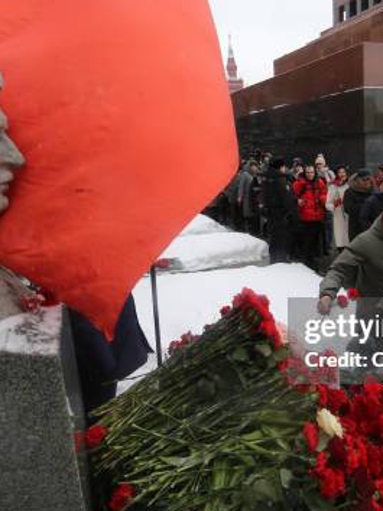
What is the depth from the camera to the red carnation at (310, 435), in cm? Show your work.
Opposite edges: (308, 422), (314, 451)
Physical span across the view ≈ 7.4 cm
Span in pixels = √((314 - 308)² + (451 - 422)²) = 30 px
Focal length ≈ 450 px
Depth = focal length × physical span / span in pixels = 450 × 7.4 / 30 = 111.0 cm
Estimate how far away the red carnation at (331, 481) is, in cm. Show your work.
Opposite edges: (330, 468), (330, 498)
Physical span across the view ≈ 7.1 cm
Span in pixels = 498 - 468 = 30 px
Depth = focal length × physical span / span in pixels = 450 × 7.1 / 30 = 106.5 cm
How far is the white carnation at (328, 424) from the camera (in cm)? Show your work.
Opposite edges: (316, 413), (343, 436)
Physical span across the view ≈ 9.1 cm
Span in pixels = √((343 - 316)² + (436 - 413)²) = 35 px
Depth = focal length × physical span / span in pixels = 450 × 9.1 / 35 = 117.0 cm
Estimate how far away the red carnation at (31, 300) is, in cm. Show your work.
Opposite edges: (19, 301), (46, 301)
Physical span across the view ≈ 7.6 cm
Span in pixels = 46 - 19 = 27 px
Depth = focal length × physical span / span in pixels = 450 × 7.6 / 27 = 126.7 cm
